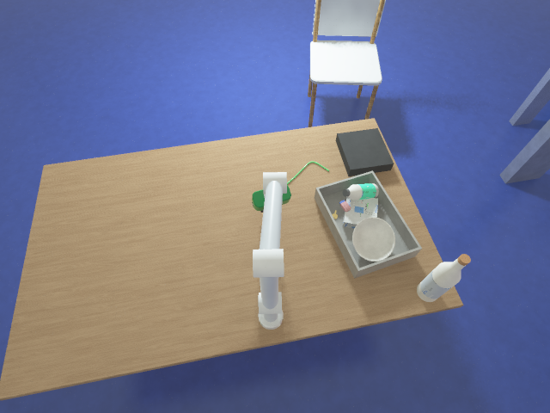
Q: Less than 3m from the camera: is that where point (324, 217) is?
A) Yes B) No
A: A
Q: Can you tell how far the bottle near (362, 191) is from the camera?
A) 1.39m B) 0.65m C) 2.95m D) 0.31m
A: A
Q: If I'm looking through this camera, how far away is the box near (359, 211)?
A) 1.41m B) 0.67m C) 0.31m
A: A
